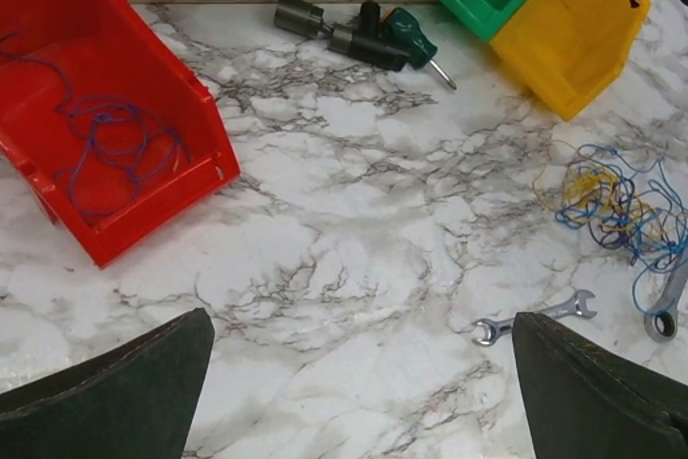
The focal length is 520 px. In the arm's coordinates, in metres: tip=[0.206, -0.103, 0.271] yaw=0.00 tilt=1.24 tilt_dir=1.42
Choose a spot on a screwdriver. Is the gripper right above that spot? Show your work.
Screwdriver: at (400, 27)
Going straight down, the gripper lands at: (240, 396)
Gap right in the picture ≈ 0.113 m
Gap up in the picture ≈ 0.339 m
Picture right, in the arm's axes = (cos(yaw), sin(yaw)) = (cos(0.00), sin(0.00)) = (1.000, 0.000)
Picture up, in the arm's axes = (-sin(yaw), cos(yaw)) = (0.000, 1.000)
Move = gap right × picture right + gap up × picture up = 0.113 × (1.000, 0.000) + 0.339 × (0.000, 1.000) = (0.113, 0.339) m
New position = tip + move = (0.206, -0.103) + (0.113, 0.339) = (0.319, 0.236) m
Distance to move = √(0.113² + 0.339²) = 0.357 m
Lined up (within 0.02 m)? 0.357 ≥ 0.02, so no
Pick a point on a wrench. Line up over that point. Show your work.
Wrench: at (575, 306)
Going straight down, the gripper lands at: (240, 396)
Gap right in the picture ≈ 0.314 m
Gap up in the picture ≈ 0.095 m
Picture right, in the arm's axes = (cos(yaw), sin(yaw)) = (cos(0.00), sin(0.00)) = (1.000, 0.000)
Picture up, in the arm's axes = (-sin(yaw), cos(yaw)) = (0.000, 1.000)
Move = gap right × picture right + gap up × picture up = 0.314 × (1.000, 0.000) + 0.095 × (0.000, 1.000) = (0.314, 0.095) m
New position = tip + move = (0.206, -0.103) + (0.314, 0.095) = (0.520, -0.008) m
Distance to move = √(0.314² + 0.095²) = 0.328 m
Lined up already (within 0.02 m)? 0.328 ≥ 0.02, so no
